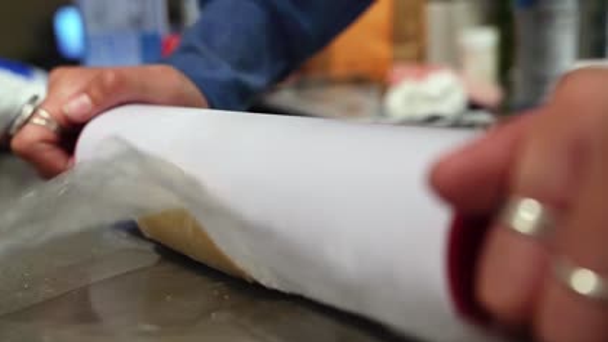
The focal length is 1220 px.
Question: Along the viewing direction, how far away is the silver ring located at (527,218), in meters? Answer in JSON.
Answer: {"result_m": 0.478}

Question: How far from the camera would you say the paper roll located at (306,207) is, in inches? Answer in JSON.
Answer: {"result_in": 23.1}

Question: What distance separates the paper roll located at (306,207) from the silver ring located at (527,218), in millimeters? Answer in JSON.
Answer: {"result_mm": 136}

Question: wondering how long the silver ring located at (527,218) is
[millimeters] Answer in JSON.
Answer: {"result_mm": 21}

